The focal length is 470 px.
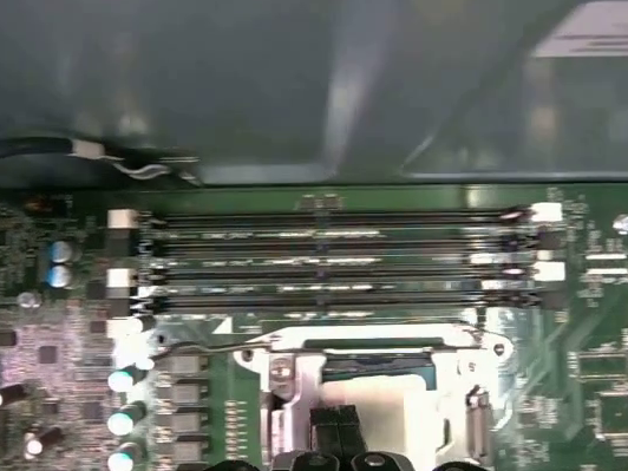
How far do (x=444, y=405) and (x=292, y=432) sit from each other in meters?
0.055

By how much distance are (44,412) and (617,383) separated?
0.215 metres

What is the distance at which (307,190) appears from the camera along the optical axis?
0.583 ft

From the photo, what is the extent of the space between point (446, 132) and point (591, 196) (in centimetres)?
9.4

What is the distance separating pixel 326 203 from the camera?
177 millimetres

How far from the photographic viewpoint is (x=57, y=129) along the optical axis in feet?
0.395

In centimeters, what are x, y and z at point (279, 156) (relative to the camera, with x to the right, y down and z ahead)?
(-1.1, -2.5, 15.0)

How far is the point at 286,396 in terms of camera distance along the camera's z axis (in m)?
0.168

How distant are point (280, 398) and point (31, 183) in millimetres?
116

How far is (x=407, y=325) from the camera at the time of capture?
6.84 inches

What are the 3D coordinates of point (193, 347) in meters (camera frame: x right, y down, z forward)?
(-0.045, 0.042, 0.172)

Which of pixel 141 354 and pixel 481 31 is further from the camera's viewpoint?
pixel 141 354

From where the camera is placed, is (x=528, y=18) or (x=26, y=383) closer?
(x=528, y=18)

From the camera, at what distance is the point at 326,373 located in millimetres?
167

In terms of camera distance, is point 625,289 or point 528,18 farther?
point 625,289

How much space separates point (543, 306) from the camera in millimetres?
163

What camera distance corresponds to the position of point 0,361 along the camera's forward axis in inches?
6.70

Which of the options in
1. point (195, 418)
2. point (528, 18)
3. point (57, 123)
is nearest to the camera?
point (528, 18)

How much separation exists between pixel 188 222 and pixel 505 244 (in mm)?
119

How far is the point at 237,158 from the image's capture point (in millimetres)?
154

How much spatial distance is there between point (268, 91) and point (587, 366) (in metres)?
0.159

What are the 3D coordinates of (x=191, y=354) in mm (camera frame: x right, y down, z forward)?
(-44, 43, 168)

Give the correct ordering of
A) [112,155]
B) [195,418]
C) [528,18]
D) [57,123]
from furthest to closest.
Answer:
1. [195,418]
2. [112,155]
3. [57,123]
4. [528,18]
